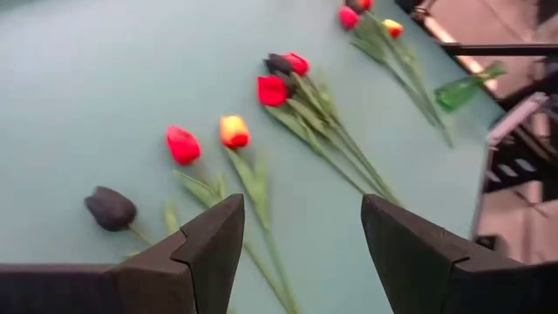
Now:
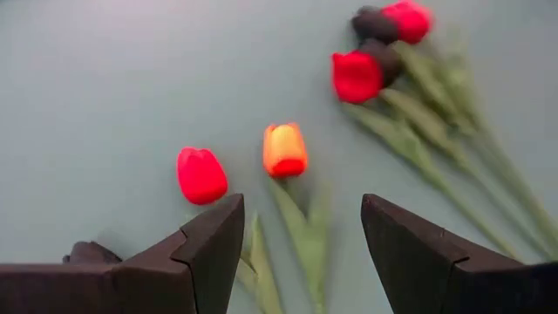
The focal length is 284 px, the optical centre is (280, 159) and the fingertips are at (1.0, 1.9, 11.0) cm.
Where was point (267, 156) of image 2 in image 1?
[224, 133]
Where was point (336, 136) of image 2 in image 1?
[262, 125]
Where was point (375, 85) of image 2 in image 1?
[283, 96]
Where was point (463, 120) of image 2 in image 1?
[330, 119]
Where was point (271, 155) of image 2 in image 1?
[227, 133]
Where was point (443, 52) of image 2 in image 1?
[316, 82]
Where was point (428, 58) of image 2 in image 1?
[309, 85]
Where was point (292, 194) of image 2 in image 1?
[242, 157]
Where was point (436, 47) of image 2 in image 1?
[312, 79]
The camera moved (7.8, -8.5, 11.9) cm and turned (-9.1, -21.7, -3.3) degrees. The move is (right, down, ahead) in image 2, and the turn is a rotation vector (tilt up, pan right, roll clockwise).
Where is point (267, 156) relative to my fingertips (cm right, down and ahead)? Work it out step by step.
Same point in image 1: (224, 133)
Lens distortion: small
Without the rotation = (224, 133) rotated by (9.1, 21.7, 3.3) degrees = (336, 86)
Disparity in y = 86 - 156 = -70 px
Pixels from centre = 86 - 159 = -73 px
Depth = (focal length × move down - pixels from centre × move ahead) / disparity = (284 × (-8.5) - (-73) × 11.9) / (-70) = (-2414 - (-868.7)) / (-70) = -1545.3 / (-70) = 22.1 cm
Right of the camera = (x - centre x) × depth / focal length = (267 - 280) × 22.1 / 284 = -1.0 cm
Down from the camera = (y - centre y) × depth / focal length = (156 - 159) × 22.1 / 284 = -0.2 cm
From the fingertips = (right, down, depth) - fingertips = (-1.0, -0.2, 22.1) - (1.0, 1.9, 11.0) = (-2.0, -2.1, 11.1) cm
Would the fingertips close on that exact spot? no
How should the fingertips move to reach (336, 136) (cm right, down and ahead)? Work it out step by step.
Same point in image 1: (262, 125)
Lens distortion: small
Without the rotation = (262, 125) rotated by (9.1, 21.7, 3.3) degrees = (378, 77)
Disparity in y = 77 - 136 = -59 px
Pixels from centre = 77 - 159 = -82 px
Depth = (focal length × move down - pixels from centre × move ahead) / disparity = (284 × (-8.5) - (-82) × 11.9) / (-59) = (-2414 - (-975.8)) / (-59) = -1438.2 / (-59) = 24.4 cm
Right of the camera = (x - centre x) × depth / focal length = (336 - 280) × 24.4 / 284 = 4.8 cm
Down from the camera = (y - centre y) × depth / focal length = (136 - 159) × 24.4 / 284 = -2.0 cm
From the fingertips = (right, down, depth) - fingertips = (4.8, -2.0, 24.4) - (1.0, 1.9, 11.0) = (3.8, -3.9, 13.4) cm
Would the fingertips close on that exact spot? no
